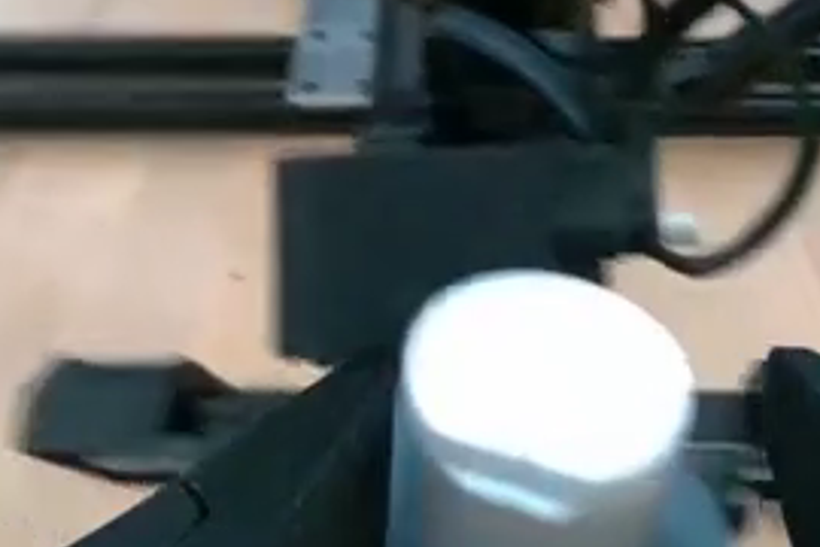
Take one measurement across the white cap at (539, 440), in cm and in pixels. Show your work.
Real size ≈ 2.5 cm
Edges: (408, 440), (684, 440)
Apparent size = 684 - 408 = 276 px
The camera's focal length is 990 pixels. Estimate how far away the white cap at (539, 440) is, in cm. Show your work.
Depth = focal length · real size / apparent size = 990 · 2.5 / 276 = 9.0 cm
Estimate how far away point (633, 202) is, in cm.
15.0
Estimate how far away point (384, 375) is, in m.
0.101
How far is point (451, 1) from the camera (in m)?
0.185
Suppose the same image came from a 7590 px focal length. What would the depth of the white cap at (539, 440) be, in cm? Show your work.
Depth = focal length · real size / apparent size = 7590 · 2.5 / 276 = 68.8 cm
